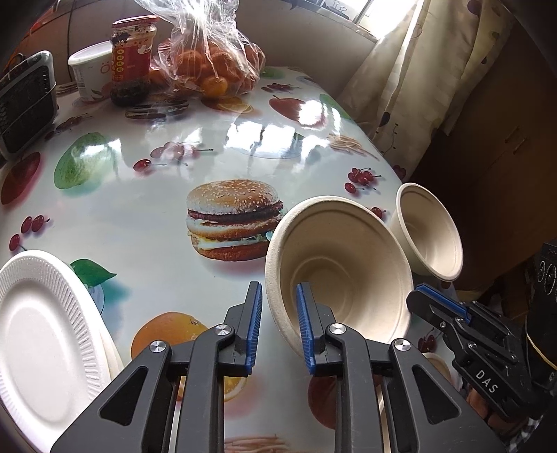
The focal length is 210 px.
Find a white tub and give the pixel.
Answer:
(91, 70)

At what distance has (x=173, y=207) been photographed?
0.17 meters

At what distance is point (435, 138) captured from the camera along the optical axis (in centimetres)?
67.9

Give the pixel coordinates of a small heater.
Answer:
[24, 101]

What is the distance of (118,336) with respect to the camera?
107mm

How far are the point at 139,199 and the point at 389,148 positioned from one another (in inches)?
20.81

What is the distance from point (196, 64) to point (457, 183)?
0.96 meters

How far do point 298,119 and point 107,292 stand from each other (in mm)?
337

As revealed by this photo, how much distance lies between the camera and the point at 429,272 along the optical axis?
17.9cm

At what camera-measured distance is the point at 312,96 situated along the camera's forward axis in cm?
36.5

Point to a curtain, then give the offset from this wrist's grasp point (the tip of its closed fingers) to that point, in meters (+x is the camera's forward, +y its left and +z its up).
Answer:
[411, 87], offset (0.204, -0.309, 0.374)

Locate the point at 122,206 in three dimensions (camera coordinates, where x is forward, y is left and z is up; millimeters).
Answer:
(151, 135, 24)

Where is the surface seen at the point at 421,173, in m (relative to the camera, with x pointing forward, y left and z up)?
(0.781, -0.646, 0.273)

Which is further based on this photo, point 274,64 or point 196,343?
point 274,64

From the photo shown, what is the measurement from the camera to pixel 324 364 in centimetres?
6.5

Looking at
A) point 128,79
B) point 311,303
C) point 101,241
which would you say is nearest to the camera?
point 311,303

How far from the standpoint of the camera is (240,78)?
0.26 m

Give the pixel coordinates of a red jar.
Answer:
(134,59)

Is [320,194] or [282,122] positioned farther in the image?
[282,122]

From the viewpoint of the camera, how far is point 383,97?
44.6cm

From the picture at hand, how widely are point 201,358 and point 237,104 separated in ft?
1.07
